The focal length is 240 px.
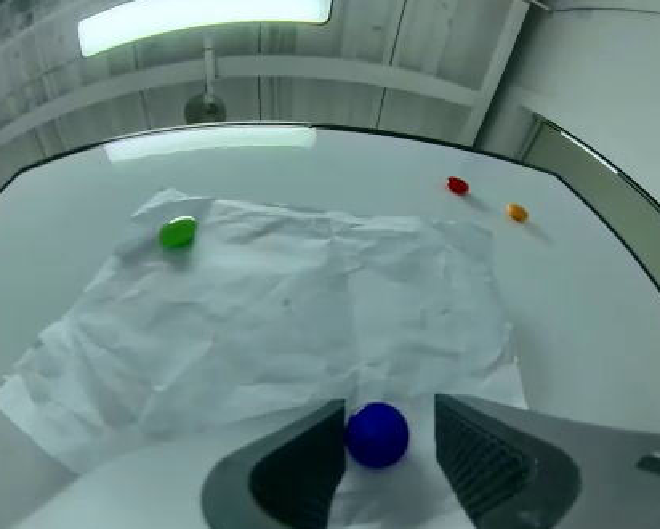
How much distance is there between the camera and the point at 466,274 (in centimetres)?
16.6

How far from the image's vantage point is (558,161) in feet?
3.045

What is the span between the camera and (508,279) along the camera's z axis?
0.166 meters

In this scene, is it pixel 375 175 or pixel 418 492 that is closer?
pixel 418 492

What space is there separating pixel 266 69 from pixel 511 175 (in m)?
1.281

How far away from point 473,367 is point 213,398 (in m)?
0.139

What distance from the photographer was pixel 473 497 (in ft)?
0.166

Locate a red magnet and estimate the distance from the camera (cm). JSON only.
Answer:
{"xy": [457, 188], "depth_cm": 25.6}

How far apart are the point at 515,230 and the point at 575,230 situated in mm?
155

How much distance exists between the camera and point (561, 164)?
909mm

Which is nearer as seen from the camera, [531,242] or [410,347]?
[410,347]

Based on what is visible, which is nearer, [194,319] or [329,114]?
[194,319]

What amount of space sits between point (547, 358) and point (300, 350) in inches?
6.50

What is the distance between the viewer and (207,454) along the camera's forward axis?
90 mm

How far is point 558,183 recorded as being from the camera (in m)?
0.368

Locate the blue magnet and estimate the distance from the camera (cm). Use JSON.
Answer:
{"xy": [378, 438], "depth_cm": 8.6}

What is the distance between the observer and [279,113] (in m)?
1.393

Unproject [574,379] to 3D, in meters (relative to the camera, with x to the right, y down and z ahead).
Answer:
(0.166, 0.082, 0.103)

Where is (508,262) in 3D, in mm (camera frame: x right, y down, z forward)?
(161, -4, 181)
